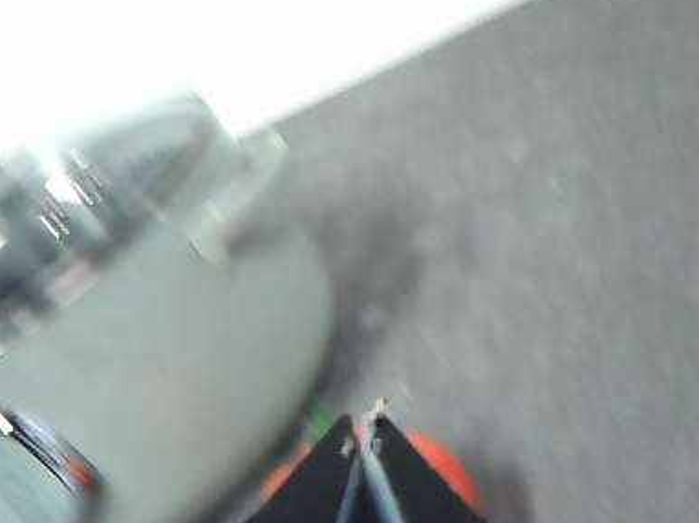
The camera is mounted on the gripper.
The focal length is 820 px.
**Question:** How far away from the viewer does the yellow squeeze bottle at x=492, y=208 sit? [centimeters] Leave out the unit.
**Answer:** not in view

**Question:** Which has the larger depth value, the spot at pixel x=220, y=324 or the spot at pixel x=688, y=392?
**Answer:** spot at pixel x=220, y=324

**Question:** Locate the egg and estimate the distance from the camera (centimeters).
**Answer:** egg not found

